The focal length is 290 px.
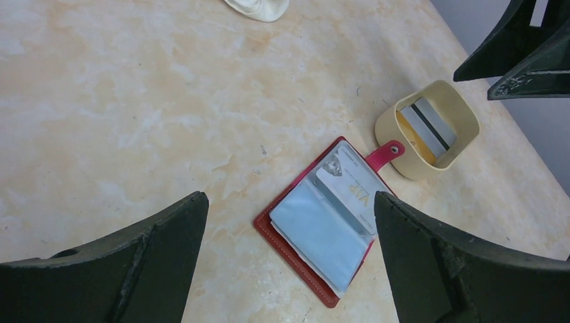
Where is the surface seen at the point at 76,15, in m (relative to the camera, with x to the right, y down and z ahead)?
(-0.195, -0.133, 0.262)

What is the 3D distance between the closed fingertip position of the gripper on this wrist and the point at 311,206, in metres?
0.133

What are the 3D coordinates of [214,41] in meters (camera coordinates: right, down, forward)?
(-0.084, -0.134, 0.323)

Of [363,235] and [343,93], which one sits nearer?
[363,235]

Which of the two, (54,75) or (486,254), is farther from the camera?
(54,75)

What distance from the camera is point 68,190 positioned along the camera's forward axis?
20.3cm

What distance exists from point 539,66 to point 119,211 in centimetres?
38.2

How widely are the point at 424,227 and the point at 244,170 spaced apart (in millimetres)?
198

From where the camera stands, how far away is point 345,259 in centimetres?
27.0

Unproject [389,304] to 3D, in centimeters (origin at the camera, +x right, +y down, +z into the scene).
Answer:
(9.8, 14.0, 28.4)

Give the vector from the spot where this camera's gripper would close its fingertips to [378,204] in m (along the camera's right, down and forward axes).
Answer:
(0.044, 0.002, -0.005)

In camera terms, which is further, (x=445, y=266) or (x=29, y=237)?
(x=29, y=237)

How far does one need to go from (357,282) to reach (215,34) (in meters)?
0.304

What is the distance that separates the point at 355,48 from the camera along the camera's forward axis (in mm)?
449

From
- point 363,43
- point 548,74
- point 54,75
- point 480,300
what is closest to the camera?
point 480,300

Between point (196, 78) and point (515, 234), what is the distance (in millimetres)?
498

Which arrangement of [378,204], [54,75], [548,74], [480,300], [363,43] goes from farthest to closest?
1. [363,43]
2. [548,74]
3. [54,75]
4. [378,204]
5. [480,300]

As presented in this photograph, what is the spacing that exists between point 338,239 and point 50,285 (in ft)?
0.803

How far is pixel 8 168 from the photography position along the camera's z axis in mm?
193

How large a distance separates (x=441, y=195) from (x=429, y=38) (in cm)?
36.8

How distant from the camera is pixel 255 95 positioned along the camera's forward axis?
31.7 cm

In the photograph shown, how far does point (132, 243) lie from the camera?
0.081 meters

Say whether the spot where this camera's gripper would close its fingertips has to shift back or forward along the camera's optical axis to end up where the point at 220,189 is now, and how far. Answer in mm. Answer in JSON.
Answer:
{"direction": "forward", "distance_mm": 106}

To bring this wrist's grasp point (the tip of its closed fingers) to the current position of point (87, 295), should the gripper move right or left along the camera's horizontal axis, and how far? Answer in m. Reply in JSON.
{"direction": "left", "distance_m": 0.044}

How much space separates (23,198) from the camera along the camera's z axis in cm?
19.0

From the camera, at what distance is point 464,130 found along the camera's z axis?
17.53 inches

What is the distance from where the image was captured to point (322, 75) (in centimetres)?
38.4
